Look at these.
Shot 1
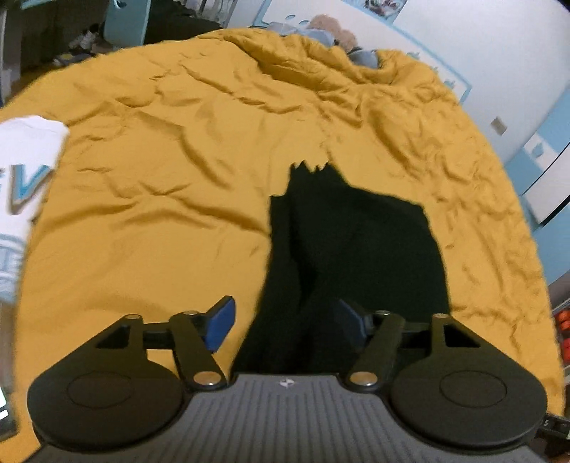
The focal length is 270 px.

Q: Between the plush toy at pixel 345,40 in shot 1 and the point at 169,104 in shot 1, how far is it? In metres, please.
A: 1.466 metres.
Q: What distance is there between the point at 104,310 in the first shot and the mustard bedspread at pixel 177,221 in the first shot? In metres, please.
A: 0.119 metres.
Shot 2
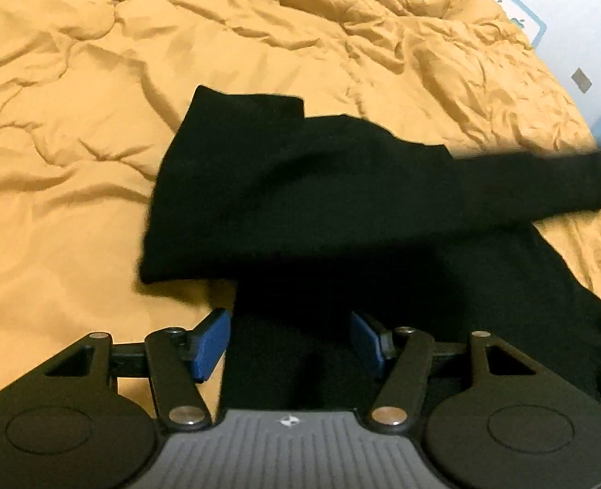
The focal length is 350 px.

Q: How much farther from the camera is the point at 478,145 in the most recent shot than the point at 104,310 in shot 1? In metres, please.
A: 0.384 metres.
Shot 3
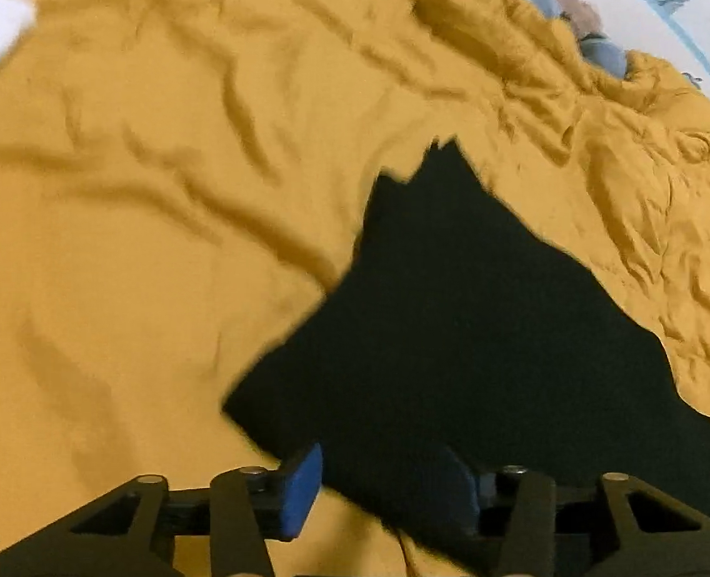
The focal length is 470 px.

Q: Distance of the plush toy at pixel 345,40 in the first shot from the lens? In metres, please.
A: 1.272 metres.
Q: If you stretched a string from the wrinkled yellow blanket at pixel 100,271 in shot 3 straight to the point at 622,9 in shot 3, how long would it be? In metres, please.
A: 1.904 metres.
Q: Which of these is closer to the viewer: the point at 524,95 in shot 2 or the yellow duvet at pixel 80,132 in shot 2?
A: The yellow duvet at pixel 80,132 in shot 2.
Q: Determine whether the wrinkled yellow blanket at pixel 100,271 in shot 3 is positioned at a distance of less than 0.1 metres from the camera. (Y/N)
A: N.
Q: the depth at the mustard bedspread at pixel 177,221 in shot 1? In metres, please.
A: 0.255 metres.
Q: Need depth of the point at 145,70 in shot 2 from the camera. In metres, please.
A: 0.276 metres.
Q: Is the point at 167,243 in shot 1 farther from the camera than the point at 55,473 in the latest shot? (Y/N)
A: Y.
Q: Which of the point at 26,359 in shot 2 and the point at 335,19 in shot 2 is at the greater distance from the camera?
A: The point at 335,19 in shot 2.
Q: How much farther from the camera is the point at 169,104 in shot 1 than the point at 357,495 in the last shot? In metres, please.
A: 0.175 metres.
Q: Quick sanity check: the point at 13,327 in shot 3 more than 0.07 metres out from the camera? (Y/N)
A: Y.
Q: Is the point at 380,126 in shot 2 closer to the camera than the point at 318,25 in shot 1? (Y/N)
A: Y.
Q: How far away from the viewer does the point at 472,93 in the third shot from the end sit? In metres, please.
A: 1.443 metres.
